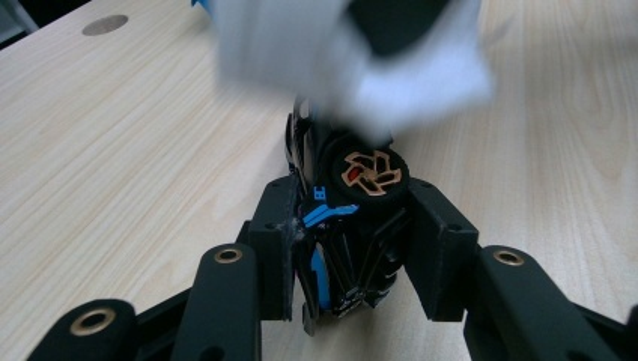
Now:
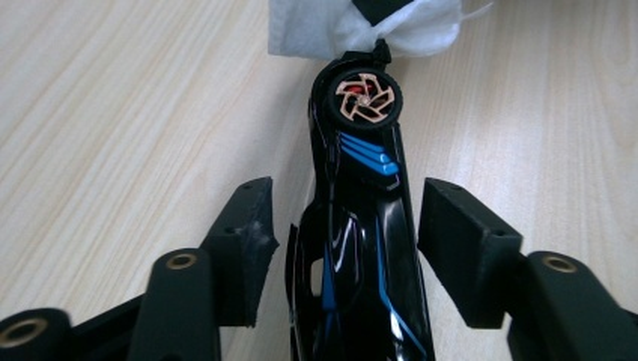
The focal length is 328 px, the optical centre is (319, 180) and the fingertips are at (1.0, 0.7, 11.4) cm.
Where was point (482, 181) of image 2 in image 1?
[471, 207]
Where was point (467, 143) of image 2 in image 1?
[454, 176]
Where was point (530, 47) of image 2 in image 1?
[508, 102]
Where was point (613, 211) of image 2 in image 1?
[608, 233]
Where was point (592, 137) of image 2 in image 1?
[576, 170]
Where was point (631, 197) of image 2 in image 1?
[626, 219]
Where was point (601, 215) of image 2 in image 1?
[596, 237]
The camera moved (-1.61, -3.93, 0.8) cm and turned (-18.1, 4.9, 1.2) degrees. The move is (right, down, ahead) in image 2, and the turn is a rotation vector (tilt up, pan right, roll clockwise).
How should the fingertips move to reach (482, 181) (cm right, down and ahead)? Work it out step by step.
Same point in image 1: (471, 207)
Lens distortion: small
With the camera's turn undone = (471, 207) rotated by (18.1, -4.9, -1.2) degrees = (441, 100)
Disparity in y = 100 − 181 = -81 px
Pixels from centre = 100 − 180 = -80 px
Depth = (focal length × move down − pixels from centre × move ahead) / disparity = (328 × (-3.93) − (-80) × 0.8) / (-81) = (-1289.04 − (-64)) / (-81) = -1225.04 / (-81) = 15.1 cm
Right of the camera = (x − centre x) × depth / focal length = (482 − 319) × 15.1 / 328 = 7.5 cm
Down from the camera = (y − centre y) × depth / focal length = (181 − 180) × 15.1 / 328 = 0.0 cm
Offset = (right, down, depth) − fingertips = (7.5, 0.0, 15.1) − (1.0, 0.7, 11.4) = (6.5, -0.7, 3.7) cm
Between the fingers? no
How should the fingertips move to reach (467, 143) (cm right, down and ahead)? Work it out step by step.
Same point in image 1: (454, 176)
Lens distortion: small
With the camera's turn undone = (454, 176) rotated by (18.1, -4.9, -1.2) degrees = (427, 67)
Disparity in y = 67 − 143 = -76 px
Pixels from centre = 67 − 180 = -113 px
Depth = (focal length × move down − pixels from centre × move ahead) / disparity = (328 × (-3.93) − (-113) × 0.8) / (-76) = (-1289.04 − (-90.4)) / (-76) = -1198.64 / (-76) = 15.8 cm
Right of the camera = (x − centre x) × depth / focal length = (467 − 319) × 15.8 / 328 = 7.1 cm
Down from the camera = (y − centre y) × depth / focal length = (143 − 180) × 15.8 / 328 = -1.8 cm
Offset = (right, down, depth) − fingertips = (7.1, -1.8, 15.8) − (1.0, 0.7, 11.4) = (6.1, -2.5, 4.4) cm
Between the fingers? no
